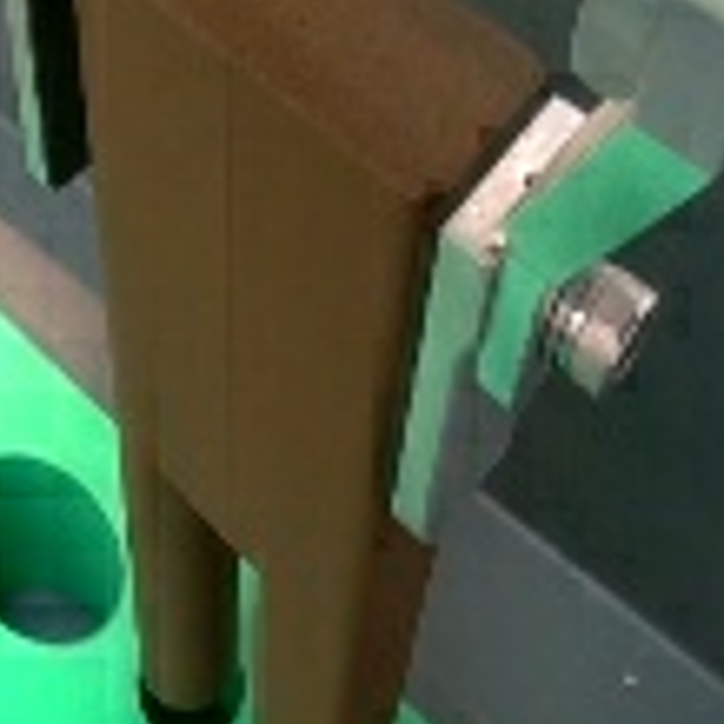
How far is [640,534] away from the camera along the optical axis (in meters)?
0.325

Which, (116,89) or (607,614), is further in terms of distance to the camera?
(607,614)

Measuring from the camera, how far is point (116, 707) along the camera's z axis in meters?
0.240

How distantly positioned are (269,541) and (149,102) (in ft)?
0.173

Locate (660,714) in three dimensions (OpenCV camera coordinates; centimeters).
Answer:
(8.7, 7.8, 31.6)

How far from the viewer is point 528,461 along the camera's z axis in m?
0.337

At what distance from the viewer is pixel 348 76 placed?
11.6 cm

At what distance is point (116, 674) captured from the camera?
24.4 centimetres

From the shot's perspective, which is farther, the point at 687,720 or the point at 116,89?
the point at 687,720

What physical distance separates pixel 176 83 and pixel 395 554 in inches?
2.24

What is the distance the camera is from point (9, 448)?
0.906ft

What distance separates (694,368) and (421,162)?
207 mm

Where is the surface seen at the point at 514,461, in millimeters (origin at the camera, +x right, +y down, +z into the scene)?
(47, 24, 341)

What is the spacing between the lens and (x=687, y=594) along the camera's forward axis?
12.71 inches

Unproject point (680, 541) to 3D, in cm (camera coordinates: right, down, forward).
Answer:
(9.2, 4.0, 31.9)

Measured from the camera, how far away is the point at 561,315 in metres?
0.107

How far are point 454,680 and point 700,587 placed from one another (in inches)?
2.92

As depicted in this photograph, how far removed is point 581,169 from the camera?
0.104m

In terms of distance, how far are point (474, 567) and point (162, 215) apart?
0.709 feet

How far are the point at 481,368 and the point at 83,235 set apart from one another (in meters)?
0.302
